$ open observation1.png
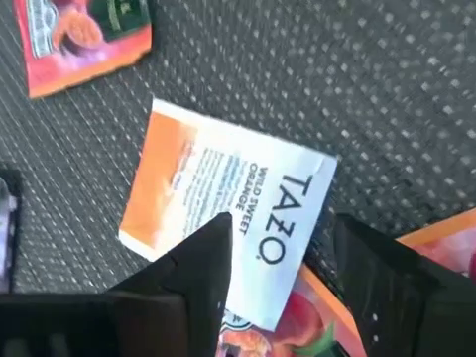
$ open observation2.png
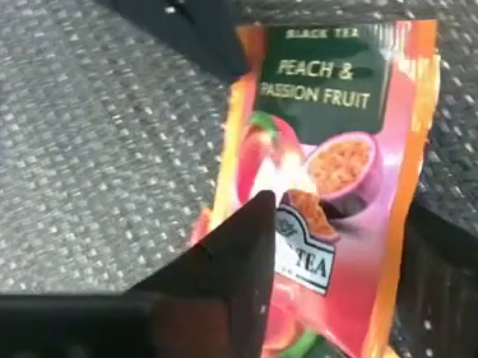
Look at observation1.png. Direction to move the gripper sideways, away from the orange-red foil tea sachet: right.
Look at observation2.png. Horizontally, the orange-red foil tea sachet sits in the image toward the right.
